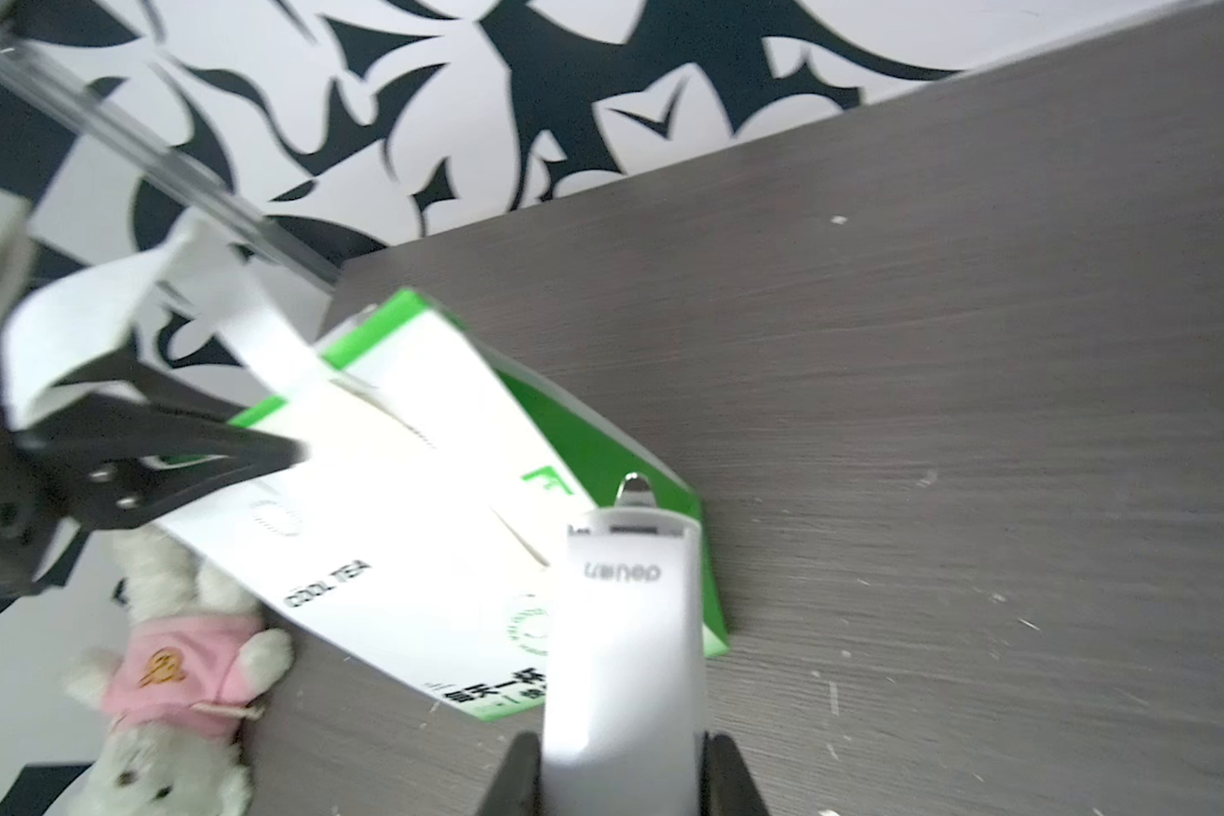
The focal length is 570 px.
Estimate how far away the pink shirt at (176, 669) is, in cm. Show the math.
Physical size ≈ 11.6 cm
Edges: (123, 662), (246, 679)
Size in the image = √((246 − 123)² + (679 − 662)²) = 124 px
Depth = focal length × physical size ÷ size in the image = 570 × 11.6 ÷ 124 = 53.3 cm
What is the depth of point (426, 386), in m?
0.222
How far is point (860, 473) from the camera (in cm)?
37.0
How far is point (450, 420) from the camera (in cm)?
23.2
